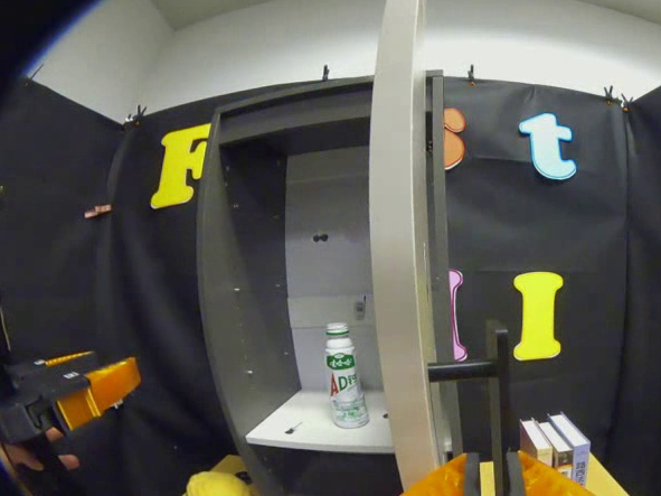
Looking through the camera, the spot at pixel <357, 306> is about 61.1 centimeters away.
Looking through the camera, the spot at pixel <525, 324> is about 88.6 centimeters away.
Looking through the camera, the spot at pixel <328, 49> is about 106.9 centimeters away.
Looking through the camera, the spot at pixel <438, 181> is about 43.2 centimeters away.
